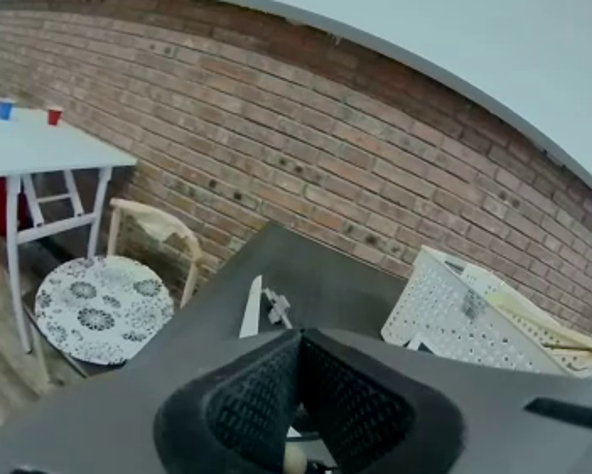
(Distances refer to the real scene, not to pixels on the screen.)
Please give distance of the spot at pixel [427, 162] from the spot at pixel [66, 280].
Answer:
121.9 cm
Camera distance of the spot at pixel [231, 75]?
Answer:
77.9 cm
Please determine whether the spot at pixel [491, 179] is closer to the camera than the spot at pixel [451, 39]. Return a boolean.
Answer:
false
